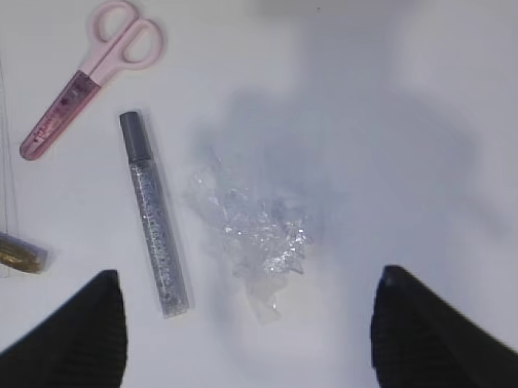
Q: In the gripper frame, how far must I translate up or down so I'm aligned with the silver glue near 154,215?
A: 77mm down
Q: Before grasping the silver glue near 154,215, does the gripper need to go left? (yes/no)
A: yes
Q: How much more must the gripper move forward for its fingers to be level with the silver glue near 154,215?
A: about 175mm
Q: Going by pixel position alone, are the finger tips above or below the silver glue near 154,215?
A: below
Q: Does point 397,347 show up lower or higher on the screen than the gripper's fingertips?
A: lower
